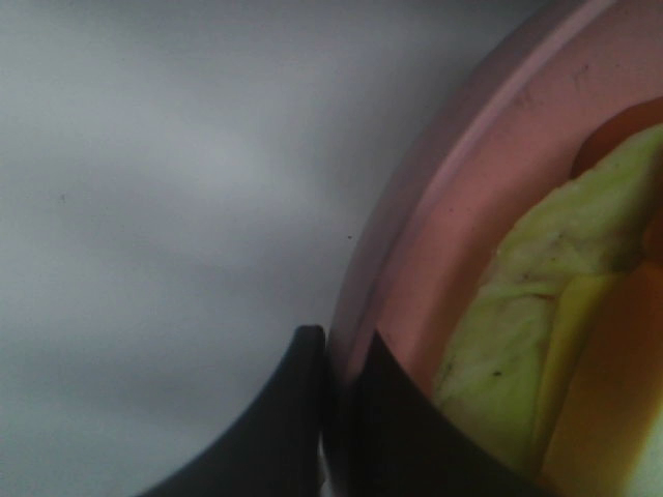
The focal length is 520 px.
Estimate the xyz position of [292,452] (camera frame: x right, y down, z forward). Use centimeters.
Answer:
(-0.5, 3.0, 6.9)

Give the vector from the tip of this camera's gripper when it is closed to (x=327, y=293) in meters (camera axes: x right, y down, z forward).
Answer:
(-0.002, 0.000, 0.129)

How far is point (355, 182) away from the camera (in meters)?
0.236

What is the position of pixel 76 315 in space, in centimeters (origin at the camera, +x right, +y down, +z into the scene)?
(-10.2, 3.5, 20.9)

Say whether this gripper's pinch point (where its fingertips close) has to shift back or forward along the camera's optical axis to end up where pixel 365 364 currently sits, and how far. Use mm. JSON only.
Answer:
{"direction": "back", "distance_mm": 25}

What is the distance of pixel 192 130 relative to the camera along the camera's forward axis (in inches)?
8.03

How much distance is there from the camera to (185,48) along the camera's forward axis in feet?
0.636

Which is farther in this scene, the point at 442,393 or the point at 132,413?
the point at 132,413

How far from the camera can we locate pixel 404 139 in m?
0.238

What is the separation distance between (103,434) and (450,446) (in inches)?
8.16

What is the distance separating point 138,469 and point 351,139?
182mm

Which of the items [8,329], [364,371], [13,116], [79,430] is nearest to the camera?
[364,371]

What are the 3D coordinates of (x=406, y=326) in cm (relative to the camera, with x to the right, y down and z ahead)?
(1.6, 2.1, 11.0)

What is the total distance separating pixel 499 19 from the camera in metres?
0.237

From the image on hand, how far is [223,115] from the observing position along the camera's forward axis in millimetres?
206

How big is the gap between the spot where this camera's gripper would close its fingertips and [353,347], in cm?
2.4

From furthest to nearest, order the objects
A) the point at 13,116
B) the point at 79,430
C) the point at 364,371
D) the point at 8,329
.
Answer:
the point at 79,430
the point at 8,329
the point at 13,116
the point at 364,371

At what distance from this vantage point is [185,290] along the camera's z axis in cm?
22.3

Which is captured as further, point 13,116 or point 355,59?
point 355,59

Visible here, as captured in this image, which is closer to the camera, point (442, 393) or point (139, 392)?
point (442, 393)

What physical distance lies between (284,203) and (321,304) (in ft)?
0.184

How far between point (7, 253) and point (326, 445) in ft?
0.510

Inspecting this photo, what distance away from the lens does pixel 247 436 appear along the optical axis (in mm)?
73

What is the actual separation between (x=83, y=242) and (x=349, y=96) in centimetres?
12.3

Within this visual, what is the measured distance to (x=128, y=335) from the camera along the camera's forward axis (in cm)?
22.0

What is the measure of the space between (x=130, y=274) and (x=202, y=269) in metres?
0.029

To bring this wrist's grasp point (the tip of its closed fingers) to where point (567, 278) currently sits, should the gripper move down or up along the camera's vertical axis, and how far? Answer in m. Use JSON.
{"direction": "up", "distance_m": 0.021}
